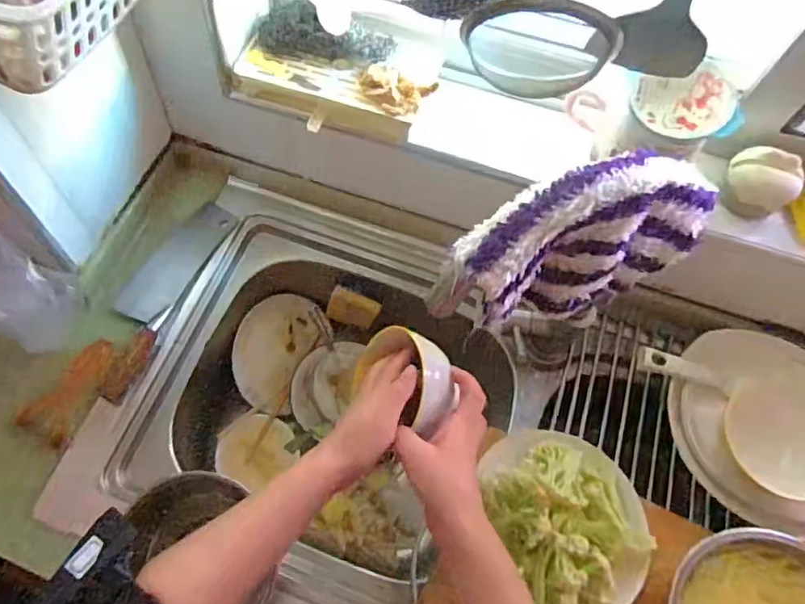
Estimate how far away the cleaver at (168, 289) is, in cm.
73.3
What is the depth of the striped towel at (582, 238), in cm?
40.6
